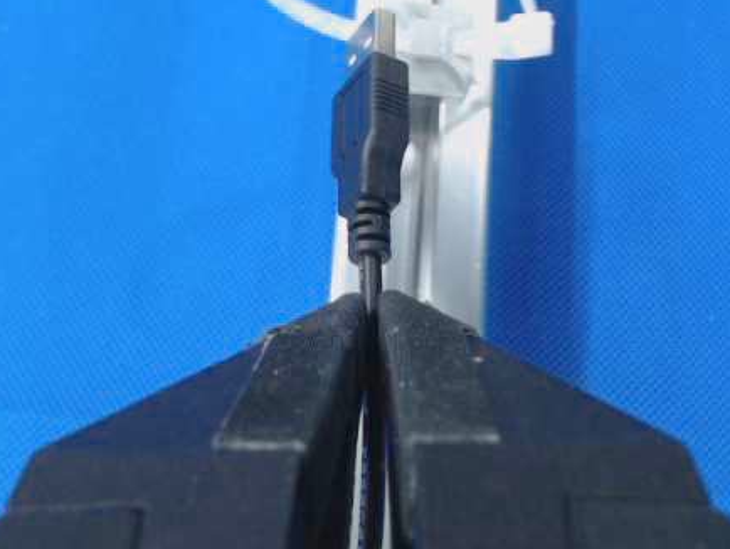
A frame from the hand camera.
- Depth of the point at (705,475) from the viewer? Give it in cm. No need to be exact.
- It's roughly 22 cm from the lens.
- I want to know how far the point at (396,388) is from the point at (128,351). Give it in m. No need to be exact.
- Best guess: 0.13 m.
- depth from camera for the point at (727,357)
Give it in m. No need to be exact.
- The depth is 0.23 m.
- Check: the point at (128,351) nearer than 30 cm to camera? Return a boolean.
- true
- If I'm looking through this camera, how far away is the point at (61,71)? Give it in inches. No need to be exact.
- Roughly 10 in from the viewpoint.
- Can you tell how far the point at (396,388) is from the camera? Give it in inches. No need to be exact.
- Maybe 4 in.
